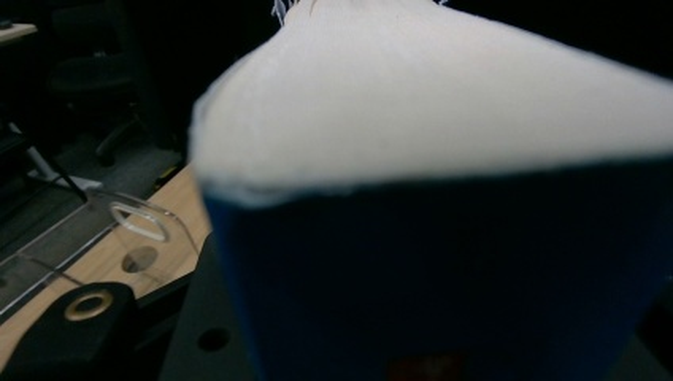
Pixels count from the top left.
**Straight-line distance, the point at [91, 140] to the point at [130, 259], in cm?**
210.6

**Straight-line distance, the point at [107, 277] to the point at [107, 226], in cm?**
10.4

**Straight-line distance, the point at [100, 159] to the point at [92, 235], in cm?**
182.5

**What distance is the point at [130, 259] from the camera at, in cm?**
46.3

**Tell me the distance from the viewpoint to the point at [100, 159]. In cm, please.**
186.8

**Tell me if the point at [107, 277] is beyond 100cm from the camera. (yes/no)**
no

